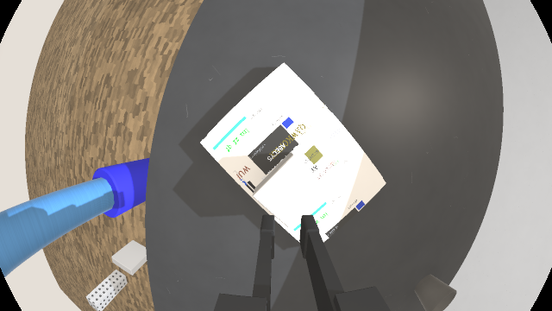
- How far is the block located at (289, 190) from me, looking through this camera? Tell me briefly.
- I'd say 7.3 inches.
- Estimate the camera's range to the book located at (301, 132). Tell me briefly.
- Roughly 8.3 inches.
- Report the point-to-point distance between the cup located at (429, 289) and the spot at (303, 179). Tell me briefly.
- They're about 15.7 inches apart.
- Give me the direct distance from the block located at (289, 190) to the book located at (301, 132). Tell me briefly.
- 2.7 inches
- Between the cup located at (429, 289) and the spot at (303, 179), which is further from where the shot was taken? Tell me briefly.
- the cup located at (429, 289)
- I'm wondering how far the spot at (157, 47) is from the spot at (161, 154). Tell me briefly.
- It comes to 46.4 inches.
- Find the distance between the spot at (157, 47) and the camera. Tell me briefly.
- The camera is 36.0 inches from the spot at (157, 47).
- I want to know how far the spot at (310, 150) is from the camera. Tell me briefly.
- The camera is 8.4 inches from the spot at (310, 150).
